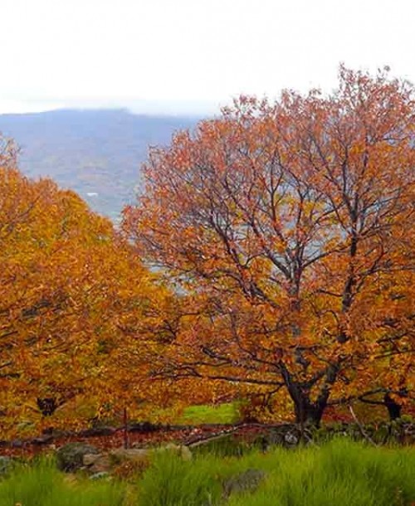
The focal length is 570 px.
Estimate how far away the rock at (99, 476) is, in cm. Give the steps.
Edges: (89, 477), (109, 475)
Real span ≈ 32.9 cm
Span in pixels = √((109 − 89)² + (477 − 475)²) = 20 px
Depth = focal length × real span / span in pixels = 570 × 32.9 / 20 = 937.6 cm
